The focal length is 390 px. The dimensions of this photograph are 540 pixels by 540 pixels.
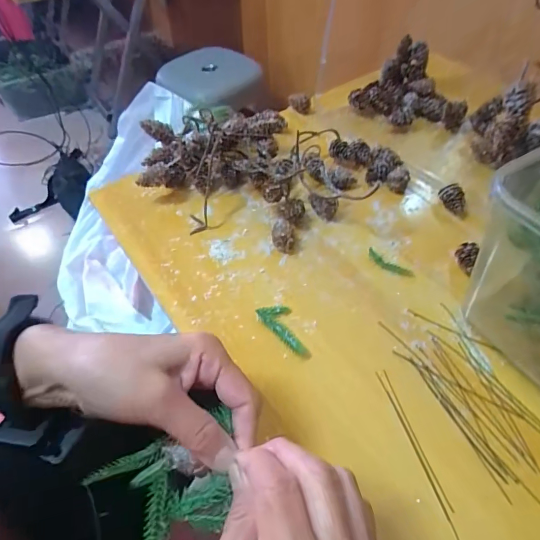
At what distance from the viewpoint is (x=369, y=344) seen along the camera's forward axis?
12.69 inches

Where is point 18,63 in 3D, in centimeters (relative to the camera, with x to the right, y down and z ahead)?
(-91.8, -75.4, 141.1)

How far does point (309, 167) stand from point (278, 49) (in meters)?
0.803

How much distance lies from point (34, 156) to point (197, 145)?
1.176 m

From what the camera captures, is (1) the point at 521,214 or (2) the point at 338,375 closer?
(1) the point at 521,214

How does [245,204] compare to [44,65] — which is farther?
[44,65]

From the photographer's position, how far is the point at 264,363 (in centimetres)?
31.7

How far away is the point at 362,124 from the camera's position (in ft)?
1.703

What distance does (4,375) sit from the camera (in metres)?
0.229

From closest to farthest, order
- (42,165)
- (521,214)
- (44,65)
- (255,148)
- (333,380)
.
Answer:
1. (521,214)
2. (333,380)
3. (255,148)
4. (42,165)
5. (44,65)

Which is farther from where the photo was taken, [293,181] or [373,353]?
[293,181]

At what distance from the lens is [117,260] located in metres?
0.860

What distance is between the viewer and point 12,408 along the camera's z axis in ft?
0.782

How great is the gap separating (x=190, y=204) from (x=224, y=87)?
86.0cm

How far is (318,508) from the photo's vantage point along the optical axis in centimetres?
16.8

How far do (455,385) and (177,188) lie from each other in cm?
35.1

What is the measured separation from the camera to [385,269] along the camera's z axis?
1.213 ft

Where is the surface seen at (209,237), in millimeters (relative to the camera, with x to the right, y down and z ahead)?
(-64, -34, 405)

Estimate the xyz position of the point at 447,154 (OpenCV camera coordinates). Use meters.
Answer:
(0.215, -0.140, 0.467)

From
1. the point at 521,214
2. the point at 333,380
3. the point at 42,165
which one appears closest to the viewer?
the point at 521,214

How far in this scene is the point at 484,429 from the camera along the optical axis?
281mm

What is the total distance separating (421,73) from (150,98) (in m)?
0.522

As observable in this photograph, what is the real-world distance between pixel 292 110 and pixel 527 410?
44.7 cm
